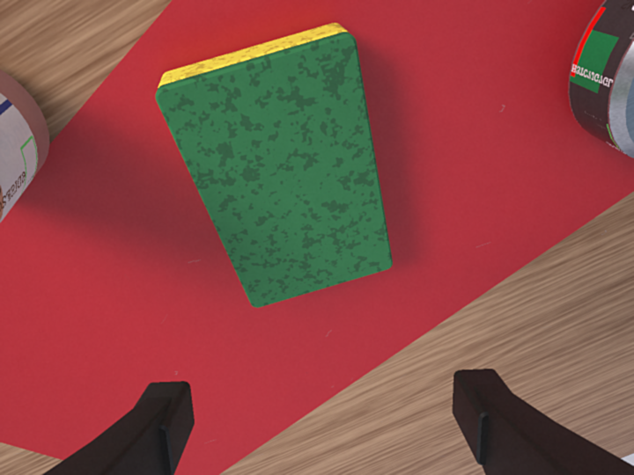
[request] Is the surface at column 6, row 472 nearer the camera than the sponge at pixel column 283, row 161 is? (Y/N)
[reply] N
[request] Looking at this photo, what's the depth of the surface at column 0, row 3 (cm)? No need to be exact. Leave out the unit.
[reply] 15
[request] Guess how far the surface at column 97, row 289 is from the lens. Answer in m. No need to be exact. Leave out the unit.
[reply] 0.23
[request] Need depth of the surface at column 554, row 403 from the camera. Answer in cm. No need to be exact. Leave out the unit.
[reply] 38
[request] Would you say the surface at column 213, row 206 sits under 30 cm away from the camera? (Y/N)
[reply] Y
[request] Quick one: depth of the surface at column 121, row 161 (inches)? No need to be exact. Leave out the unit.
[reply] 7
